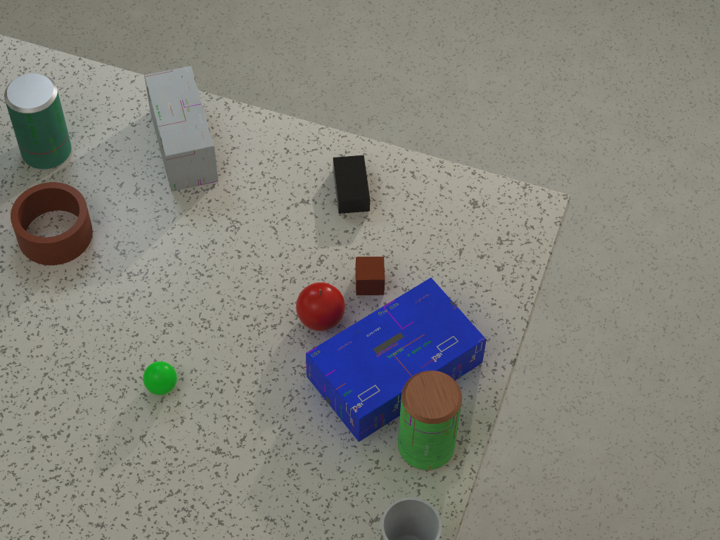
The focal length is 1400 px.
Please report the distance between the lens and the can at (429, 420). Answer in meters.
Answer:
1.51 m
How far do you reckon the box at (181, 129) is from the can at (429, 420)? Answer in meters.
Answer:
0.53 m
How far is the surface at (1, 420) from where the picture was taken? Answer in meters.
Answer:
1.64 m
If I'm looking through this camera, how far away is the surface at (54, 240)? Answer in meters.
Answer:
1.72 m
Estimate how far from the lens the box at (181, 129) is. Answer in meters.
Answer:
1.79 m
What's the depth of the surface at (462, 340) in this frame? Answer in meters.
Answer:
1.64 m
The surface at (484, 117) vs the surface at (29, 126): is the first one nearer the camera? (Y/N)
Answer:
N
Straight-line distance, the surface at (54, 240) to the surface at (200, 168)? Answer in meters.
Answer:
0.21 m
